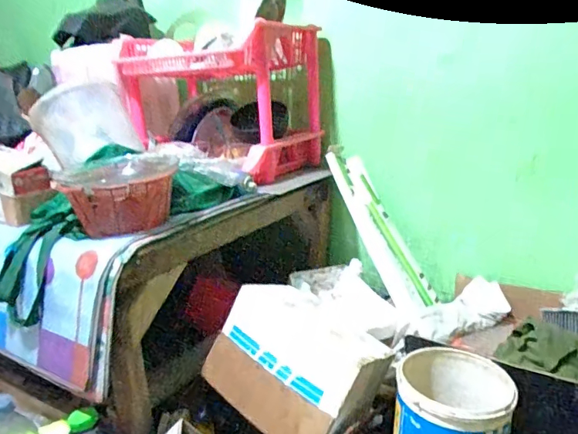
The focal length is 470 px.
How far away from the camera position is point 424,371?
0.833 m

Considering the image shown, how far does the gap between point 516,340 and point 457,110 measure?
520mm

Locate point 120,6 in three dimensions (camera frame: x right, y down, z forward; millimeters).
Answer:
(-453, -566, 1259)

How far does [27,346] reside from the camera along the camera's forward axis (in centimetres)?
80.3

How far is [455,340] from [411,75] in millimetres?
617

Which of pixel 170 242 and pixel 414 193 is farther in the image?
pixel 414 193

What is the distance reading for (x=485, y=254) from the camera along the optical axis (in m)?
1.127

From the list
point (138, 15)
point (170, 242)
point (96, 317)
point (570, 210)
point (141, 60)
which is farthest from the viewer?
point (138, 15)

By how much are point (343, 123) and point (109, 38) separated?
25.52 inches

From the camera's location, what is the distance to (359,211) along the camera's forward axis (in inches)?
44.77

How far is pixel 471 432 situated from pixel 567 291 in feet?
1.643

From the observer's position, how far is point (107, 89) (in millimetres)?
1076

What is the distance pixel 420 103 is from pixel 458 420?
28.51 inches

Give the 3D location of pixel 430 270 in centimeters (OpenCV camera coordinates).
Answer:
(37.0, 14.0, 121.9)

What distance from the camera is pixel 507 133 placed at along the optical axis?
103.6 centimetres

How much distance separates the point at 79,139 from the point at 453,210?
0.894 m

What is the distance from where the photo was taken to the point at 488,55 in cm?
101.6

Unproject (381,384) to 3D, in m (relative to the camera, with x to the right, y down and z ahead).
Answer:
(0.180, 0.326, 0.908)

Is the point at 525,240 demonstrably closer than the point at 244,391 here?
No

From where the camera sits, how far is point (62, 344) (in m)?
0.766

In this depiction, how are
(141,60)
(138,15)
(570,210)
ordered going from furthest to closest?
(138,15)
(141,60)
(570,210)

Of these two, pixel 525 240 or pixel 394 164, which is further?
pixel 394 164

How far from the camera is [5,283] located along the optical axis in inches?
31.49
